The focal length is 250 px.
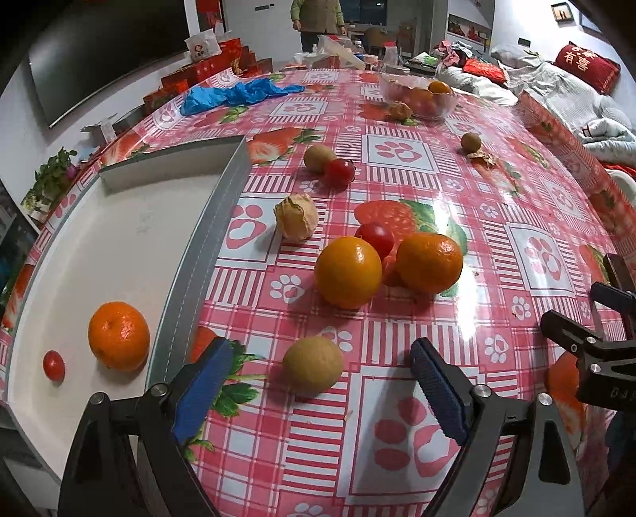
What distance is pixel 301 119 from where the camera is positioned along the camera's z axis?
0.891ft

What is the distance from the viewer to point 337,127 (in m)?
0.256

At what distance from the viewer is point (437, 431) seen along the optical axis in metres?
0.092

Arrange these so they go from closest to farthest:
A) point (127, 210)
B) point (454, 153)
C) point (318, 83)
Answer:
point (127, 210) < point (454, 153) < point (318, 83)

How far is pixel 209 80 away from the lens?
1.263 ft

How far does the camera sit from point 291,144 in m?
0.235

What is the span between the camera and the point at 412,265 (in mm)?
119

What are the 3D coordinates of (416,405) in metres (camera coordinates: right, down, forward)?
(0.047, 0.066, 0.101)

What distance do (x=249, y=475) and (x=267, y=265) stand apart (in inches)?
4.75

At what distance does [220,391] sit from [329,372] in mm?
59

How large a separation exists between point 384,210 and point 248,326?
12.4 cm

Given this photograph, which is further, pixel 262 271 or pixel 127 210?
pixel 127 210

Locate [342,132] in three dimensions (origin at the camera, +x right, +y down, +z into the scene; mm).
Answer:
(25, -159, 247)

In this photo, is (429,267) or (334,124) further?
(334,124)

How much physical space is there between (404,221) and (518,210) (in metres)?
0.136

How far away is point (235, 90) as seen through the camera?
1.133 ft

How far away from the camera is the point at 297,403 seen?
106 mm
